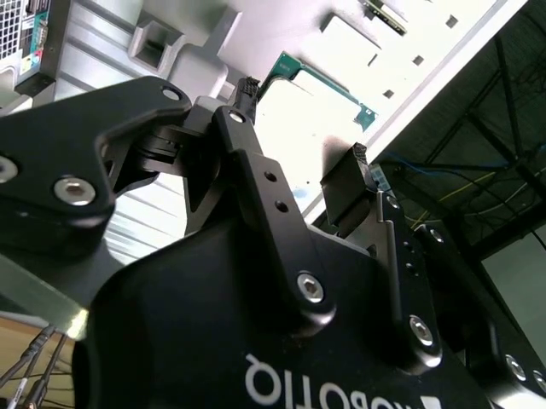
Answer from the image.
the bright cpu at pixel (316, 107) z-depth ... 144 mm
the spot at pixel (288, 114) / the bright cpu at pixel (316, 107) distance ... 12 mm
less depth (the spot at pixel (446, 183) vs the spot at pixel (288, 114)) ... the spot at pixel (288, 114)
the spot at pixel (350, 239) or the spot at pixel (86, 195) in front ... the spot at pixel (86, 195)
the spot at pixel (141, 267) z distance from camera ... 63 mm
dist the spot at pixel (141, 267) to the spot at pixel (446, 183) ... 1574 mm
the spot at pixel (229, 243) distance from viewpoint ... 78 mm
